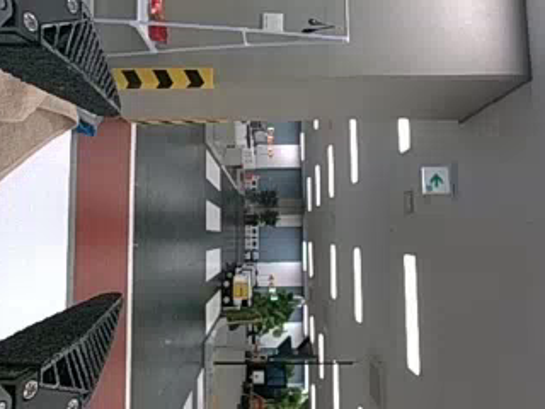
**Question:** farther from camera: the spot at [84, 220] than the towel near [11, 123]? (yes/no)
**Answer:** yes

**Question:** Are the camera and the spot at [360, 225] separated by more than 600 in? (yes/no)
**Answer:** no

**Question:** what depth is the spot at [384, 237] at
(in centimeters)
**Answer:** I'd estimate 510.3 cm.

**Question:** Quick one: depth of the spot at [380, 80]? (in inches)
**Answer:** It's 88.7 in away.

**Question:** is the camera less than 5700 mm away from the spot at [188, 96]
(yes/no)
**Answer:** yes

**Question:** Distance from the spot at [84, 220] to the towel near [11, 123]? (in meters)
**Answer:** Straight line: 2.018 m.

